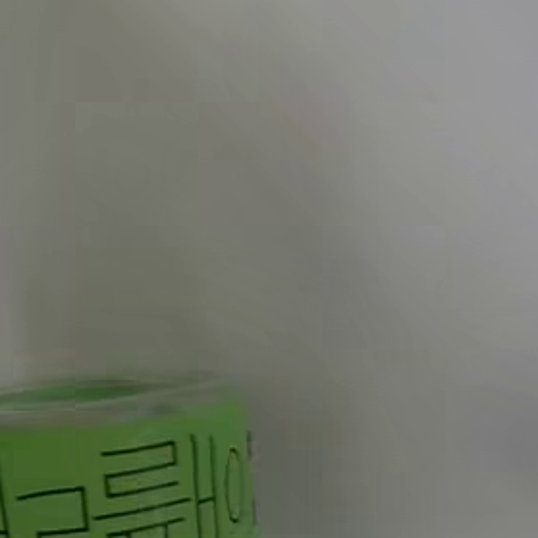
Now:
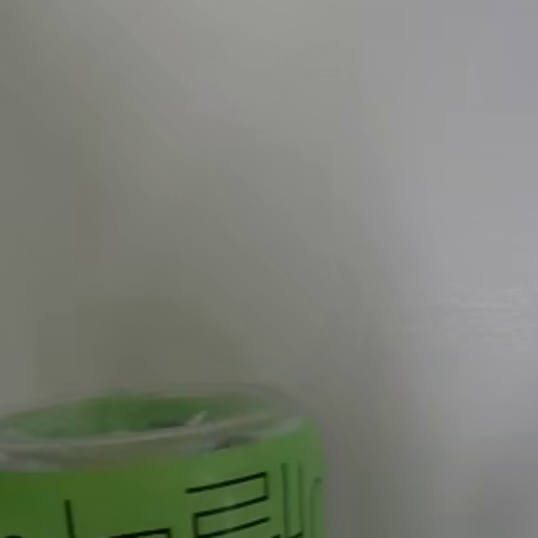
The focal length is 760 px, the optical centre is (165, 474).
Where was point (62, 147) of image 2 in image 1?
[36, 150]
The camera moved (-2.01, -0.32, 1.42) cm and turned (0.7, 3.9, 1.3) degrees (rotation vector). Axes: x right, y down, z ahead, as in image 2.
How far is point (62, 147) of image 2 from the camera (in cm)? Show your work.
Same point in image 1: (36, 150)
Lens distortion: small
With the camera's turn undone = (36, 150) rotated by (-0.7, -3.9, -1.3) degrees = (-24, 160)
Disparity in x = -24 - 62 = -86 px
Pixels from centre = -24 - 165 = -189 px
Depth = (focal length * move right - pixels from centre * move ahead) / disparity = (760 * (-2.01) - (-189) * 1.42) / (-86) = (-1527.6 - (-268.38)) / (-86) = -1259.22 / (-86) = 14.6 cm
